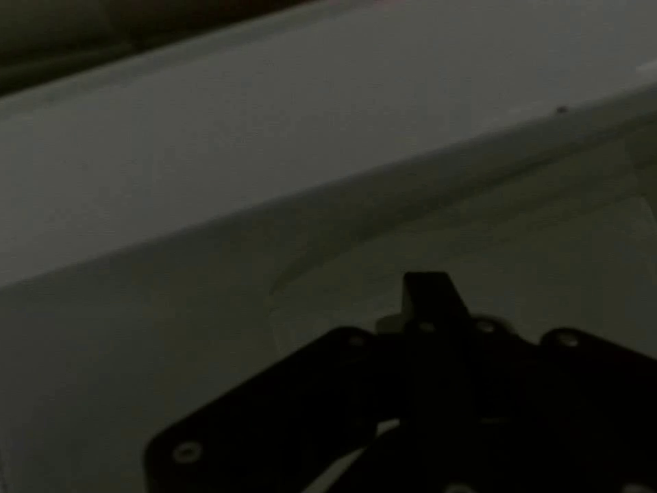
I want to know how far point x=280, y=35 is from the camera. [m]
~0.104m.
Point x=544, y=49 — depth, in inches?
~4.1in.
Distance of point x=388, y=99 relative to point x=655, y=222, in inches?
~16.2in.
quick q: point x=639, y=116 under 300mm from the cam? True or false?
True.
